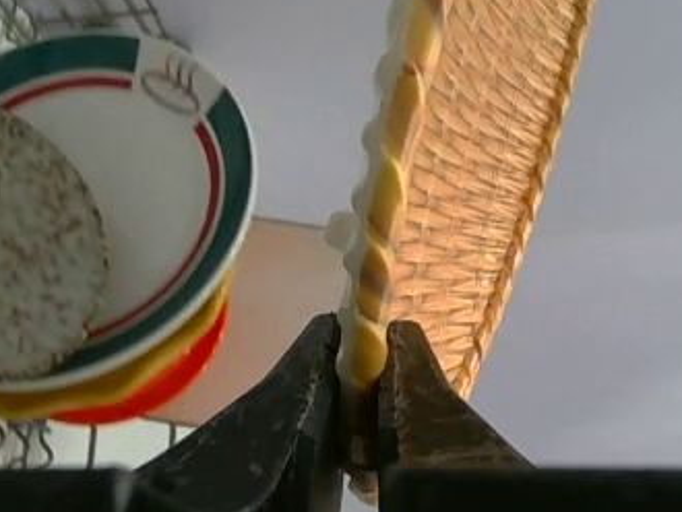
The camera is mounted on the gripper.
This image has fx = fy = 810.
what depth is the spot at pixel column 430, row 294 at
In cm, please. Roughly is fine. 18 centimeters
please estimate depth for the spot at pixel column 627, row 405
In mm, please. 907 millimeters
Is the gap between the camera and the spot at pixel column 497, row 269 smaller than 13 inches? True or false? true
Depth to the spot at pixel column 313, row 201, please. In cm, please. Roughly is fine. 91 centimeters
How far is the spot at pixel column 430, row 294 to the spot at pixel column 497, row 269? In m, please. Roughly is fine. 0.05 meters
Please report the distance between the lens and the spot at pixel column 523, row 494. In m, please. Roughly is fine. 0.03 meters
